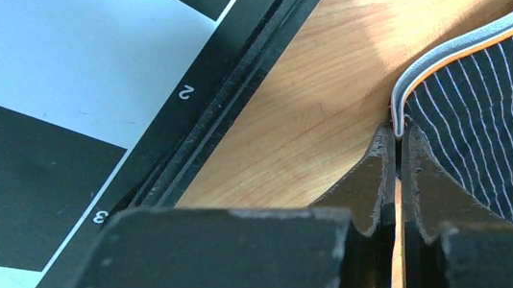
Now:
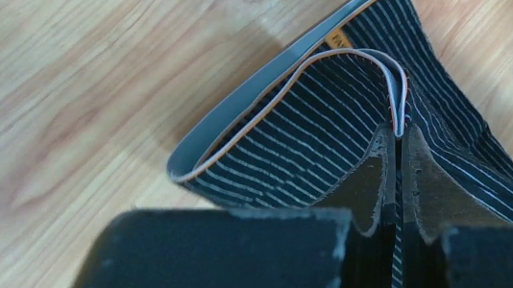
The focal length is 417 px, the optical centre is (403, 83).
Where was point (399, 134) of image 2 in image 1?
on the gripper
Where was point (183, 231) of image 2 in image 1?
on the gripper
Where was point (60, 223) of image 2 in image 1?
out of view
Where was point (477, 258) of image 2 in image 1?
on the gripper
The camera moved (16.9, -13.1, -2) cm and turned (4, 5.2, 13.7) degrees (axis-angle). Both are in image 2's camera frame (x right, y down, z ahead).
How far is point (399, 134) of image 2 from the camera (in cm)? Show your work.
In image 1: it moves with the camera, so can't triangulate
Estimated depth ~ 12.9 cm
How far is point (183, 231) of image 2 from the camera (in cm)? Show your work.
In image 1: it moves with the camera, so can't triangulate
Estimated depth ~ 3.3 cm
